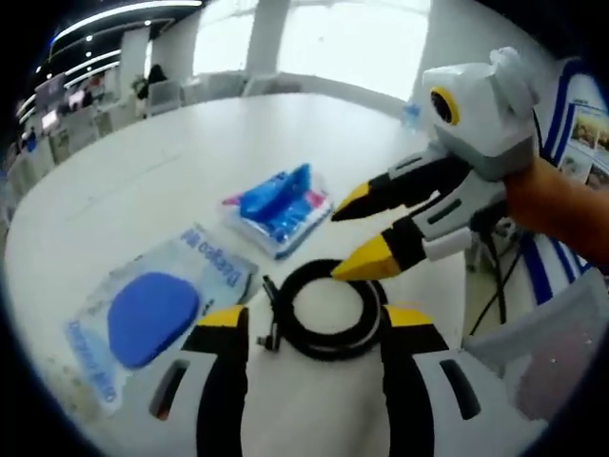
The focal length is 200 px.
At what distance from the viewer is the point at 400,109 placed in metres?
1.744

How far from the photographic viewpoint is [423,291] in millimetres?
206

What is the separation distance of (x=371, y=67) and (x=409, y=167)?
7.502ft

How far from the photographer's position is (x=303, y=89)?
2.148m

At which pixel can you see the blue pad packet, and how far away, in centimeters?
[152,319], 11.7 centimeters

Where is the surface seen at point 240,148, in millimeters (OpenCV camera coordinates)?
(-161, -167, 407)

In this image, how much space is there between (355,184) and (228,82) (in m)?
2.372

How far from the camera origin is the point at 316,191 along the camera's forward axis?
0.994 ft

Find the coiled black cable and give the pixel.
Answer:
(328,309)

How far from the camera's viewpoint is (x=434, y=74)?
0.279 feet

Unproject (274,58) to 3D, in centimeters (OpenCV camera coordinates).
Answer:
(-51.4, -220.5, 200.7)

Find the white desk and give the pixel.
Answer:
(171, 152)

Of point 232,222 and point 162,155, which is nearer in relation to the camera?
point 232,222

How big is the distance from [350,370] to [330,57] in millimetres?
2639

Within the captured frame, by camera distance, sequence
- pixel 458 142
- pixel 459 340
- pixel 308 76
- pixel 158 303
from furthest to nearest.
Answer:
pixel 308 76, pixel 459 340, pixel 158 303, pixel 458 142

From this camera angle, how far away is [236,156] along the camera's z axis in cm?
37.2

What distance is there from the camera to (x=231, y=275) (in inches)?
6.72

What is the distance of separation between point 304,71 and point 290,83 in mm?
254

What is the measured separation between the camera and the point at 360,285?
19.5cm

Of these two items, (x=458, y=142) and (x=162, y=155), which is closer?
(x=458, y=142)
